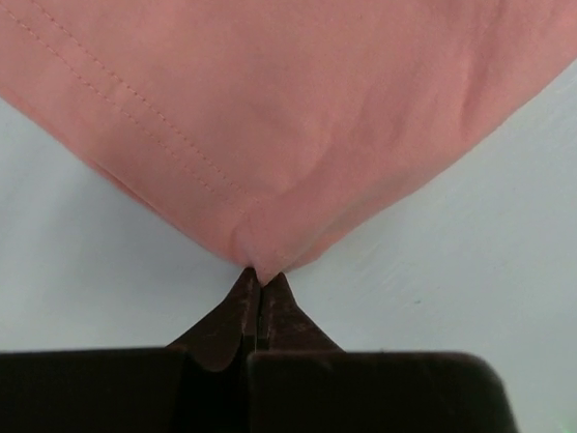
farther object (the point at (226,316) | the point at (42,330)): the point at (42,330)
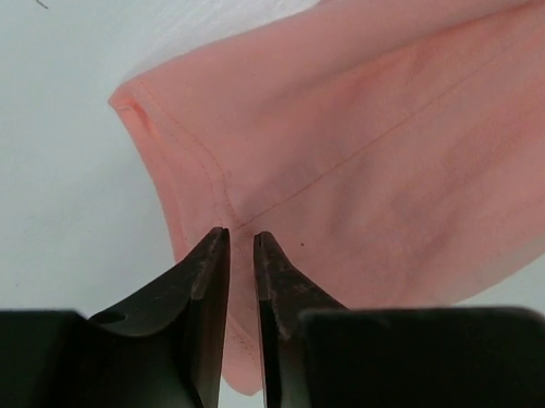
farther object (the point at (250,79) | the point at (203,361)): the point at (250,79)
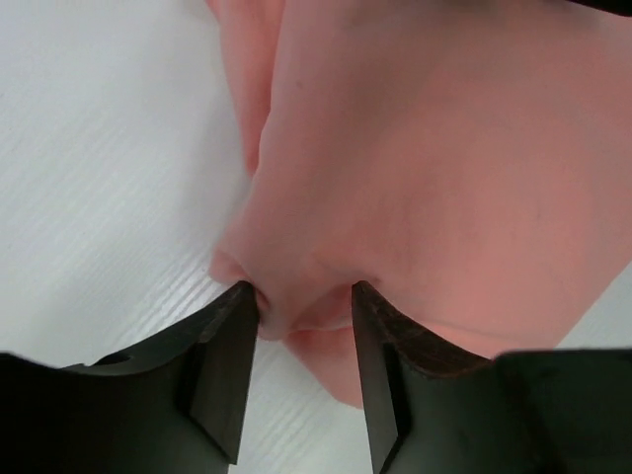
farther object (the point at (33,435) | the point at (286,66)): the point at (286,66)
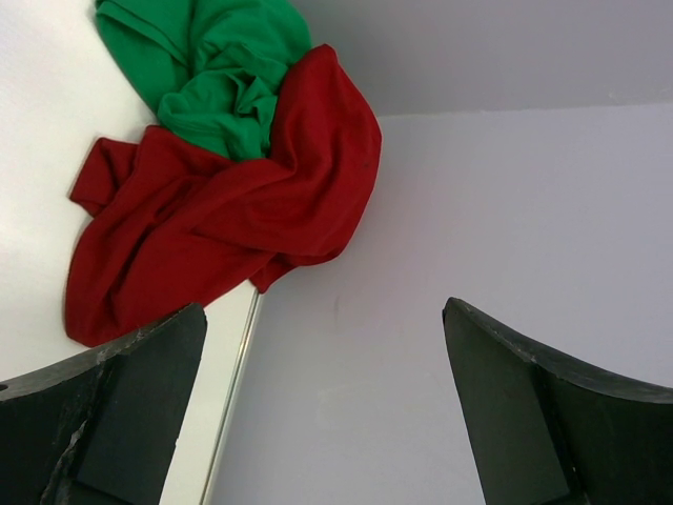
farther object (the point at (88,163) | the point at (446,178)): the point at (446,178)
